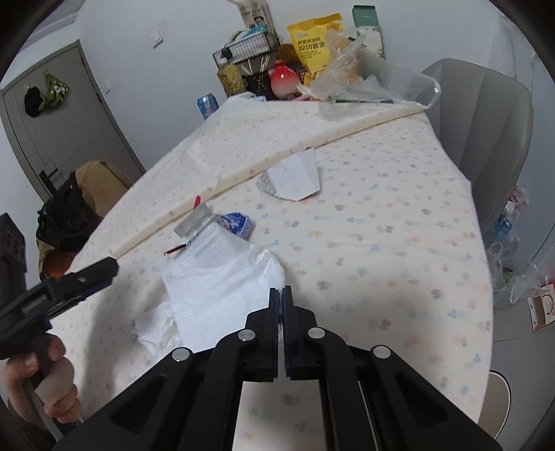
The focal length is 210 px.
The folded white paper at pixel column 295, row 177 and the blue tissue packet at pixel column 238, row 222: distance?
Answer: About 7.7 cm
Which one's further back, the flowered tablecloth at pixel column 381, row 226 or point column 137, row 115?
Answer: Point column 137, row 115
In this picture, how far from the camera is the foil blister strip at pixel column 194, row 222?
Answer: About 19.3 cm
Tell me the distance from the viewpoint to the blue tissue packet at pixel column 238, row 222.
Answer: About 20.2 cm
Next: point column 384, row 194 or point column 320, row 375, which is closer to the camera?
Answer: Point column 320, row 375
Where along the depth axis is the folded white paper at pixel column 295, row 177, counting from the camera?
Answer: About 22.0 cm
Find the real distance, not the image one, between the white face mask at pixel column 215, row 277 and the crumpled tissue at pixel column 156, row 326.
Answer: About 8.1 cm
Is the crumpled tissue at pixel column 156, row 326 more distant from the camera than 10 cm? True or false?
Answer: True
